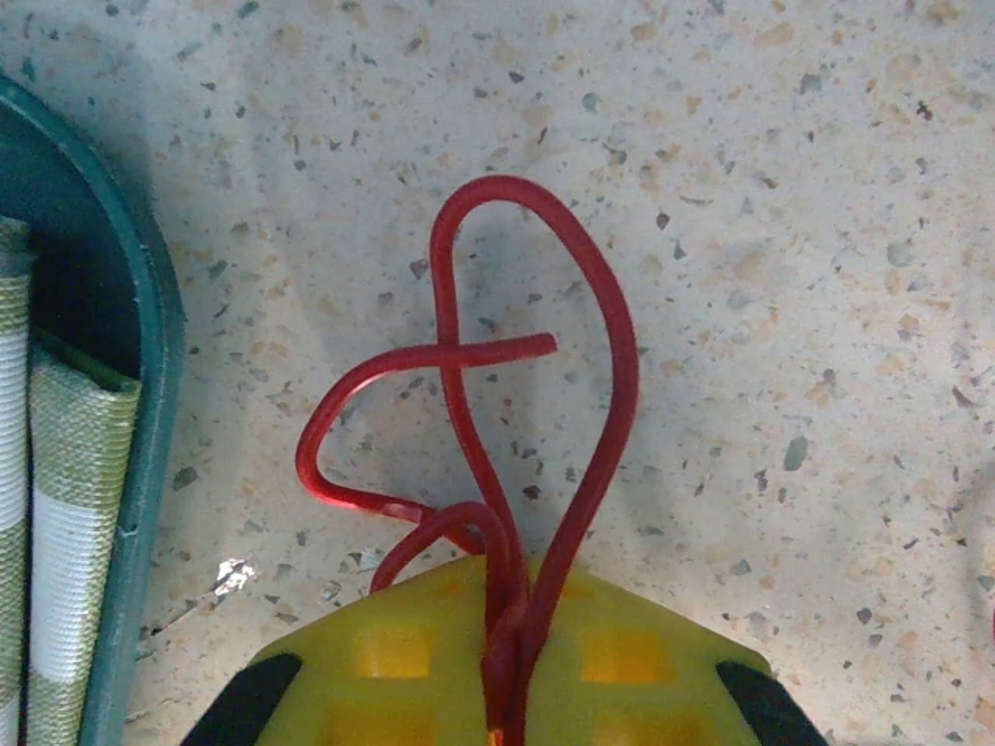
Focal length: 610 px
Quick one: in the image, is the teal tray near (104, 280) down or up from the green checked cloth near (84, 404)?
up

In which direction, left or right, would the green checked cloth near (84, 404) need to slide to be horizontally centred in this wrist-camera image?
right

right or left: which way should the teal tray near (104, 280) be moved, in this photo, to come into line with the gripper?
right

